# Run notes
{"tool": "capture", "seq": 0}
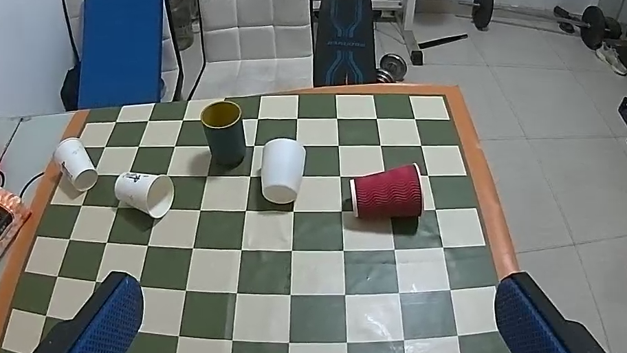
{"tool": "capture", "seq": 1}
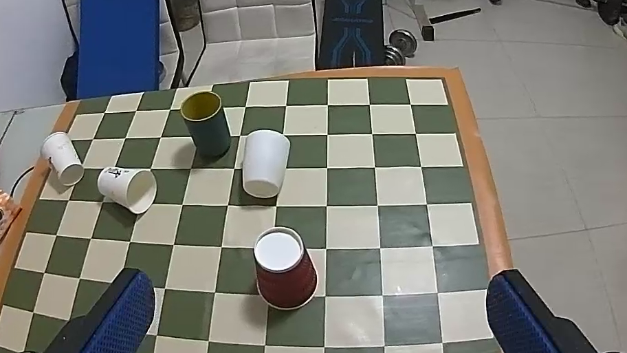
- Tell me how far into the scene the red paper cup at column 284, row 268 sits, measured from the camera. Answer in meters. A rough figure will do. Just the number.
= 0.54
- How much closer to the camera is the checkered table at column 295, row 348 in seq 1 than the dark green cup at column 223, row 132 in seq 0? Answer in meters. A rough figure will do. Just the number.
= 0.13
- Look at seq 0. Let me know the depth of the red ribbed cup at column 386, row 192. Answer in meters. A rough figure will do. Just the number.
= 0.64
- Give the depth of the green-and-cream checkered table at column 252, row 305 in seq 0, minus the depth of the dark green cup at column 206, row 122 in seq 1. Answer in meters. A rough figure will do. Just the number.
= -0.14
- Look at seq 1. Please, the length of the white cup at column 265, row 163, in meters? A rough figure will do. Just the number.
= 0.12
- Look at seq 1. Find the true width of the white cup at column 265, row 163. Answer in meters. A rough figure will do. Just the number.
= 0.08
